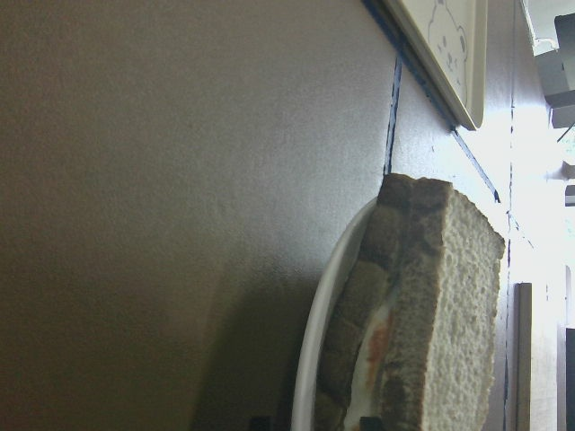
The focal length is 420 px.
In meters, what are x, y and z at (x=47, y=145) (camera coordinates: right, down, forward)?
(-0.064, -0.019, 0.110)

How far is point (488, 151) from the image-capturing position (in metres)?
0.504

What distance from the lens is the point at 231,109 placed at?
16.4 centimetres

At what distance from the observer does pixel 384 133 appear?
0.275 m

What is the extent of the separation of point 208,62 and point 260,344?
113 mm

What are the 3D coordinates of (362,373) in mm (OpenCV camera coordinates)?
(29, 60, 162)

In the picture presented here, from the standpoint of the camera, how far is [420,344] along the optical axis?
153mm

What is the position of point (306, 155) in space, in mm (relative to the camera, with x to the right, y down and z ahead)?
(9, -30, 204)

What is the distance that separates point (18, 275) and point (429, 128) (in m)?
0.311

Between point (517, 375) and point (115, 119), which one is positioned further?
point (517, 375)

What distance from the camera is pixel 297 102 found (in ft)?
0.653

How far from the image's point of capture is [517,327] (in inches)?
23.89

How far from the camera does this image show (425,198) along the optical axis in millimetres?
165

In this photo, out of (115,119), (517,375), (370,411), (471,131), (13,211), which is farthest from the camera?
(517,375)

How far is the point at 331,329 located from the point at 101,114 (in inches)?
4.65

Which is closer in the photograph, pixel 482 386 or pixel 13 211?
pixel 13 211

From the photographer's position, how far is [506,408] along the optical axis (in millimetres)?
535

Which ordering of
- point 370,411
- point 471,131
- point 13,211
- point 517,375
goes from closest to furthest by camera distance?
point 13,211, point 370,411, point 471,131, point 517,375

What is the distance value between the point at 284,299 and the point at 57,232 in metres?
0.101

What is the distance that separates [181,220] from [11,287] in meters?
0.054

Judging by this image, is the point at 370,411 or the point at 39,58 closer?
the point at 39,58

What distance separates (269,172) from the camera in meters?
0.181

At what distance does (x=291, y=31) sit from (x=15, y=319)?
0.532 feet
